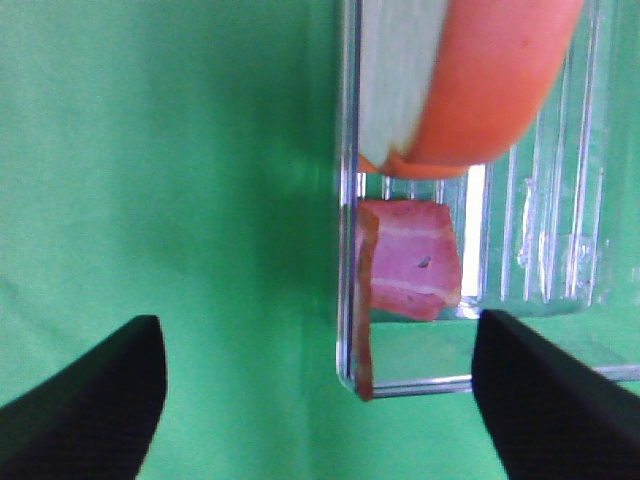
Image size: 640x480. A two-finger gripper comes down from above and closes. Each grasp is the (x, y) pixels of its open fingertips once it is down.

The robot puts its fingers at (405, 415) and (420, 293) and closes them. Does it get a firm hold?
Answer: Yes

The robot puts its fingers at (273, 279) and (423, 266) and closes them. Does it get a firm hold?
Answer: Yes

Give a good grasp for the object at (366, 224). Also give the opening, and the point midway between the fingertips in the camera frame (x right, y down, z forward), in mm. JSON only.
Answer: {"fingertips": [[299, 249], [408, 248]], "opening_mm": 43, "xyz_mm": [14, 12, 189]}

